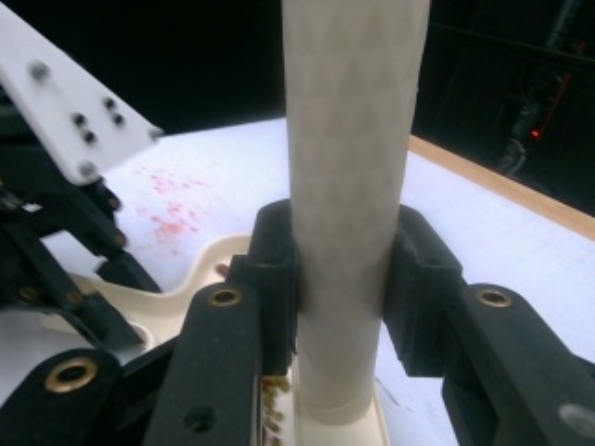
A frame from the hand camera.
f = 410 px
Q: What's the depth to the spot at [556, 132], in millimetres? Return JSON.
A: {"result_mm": 1690}
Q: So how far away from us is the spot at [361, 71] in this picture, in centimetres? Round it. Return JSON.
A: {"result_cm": 6}
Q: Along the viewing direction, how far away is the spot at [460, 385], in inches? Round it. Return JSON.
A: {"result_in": 3}
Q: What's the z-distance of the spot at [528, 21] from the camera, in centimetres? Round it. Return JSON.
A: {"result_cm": 147}
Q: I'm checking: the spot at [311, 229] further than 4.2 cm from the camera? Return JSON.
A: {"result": true}
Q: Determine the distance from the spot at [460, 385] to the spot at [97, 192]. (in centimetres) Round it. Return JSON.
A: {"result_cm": 23}
